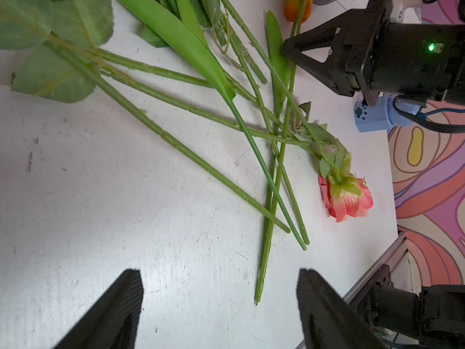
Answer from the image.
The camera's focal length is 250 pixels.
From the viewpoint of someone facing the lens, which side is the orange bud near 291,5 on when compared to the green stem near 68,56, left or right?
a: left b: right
a: left
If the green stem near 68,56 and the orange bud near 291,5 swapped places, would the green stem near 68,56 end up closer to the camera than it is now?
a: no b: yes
a: no
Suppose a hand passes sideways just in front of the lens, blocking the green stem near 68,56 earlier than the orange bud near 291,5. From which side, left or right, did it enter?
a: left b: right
a: left
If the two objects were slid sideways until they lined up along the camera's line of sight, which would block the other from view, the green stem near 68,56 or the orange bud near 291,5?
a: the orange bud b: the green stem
b: the green stem
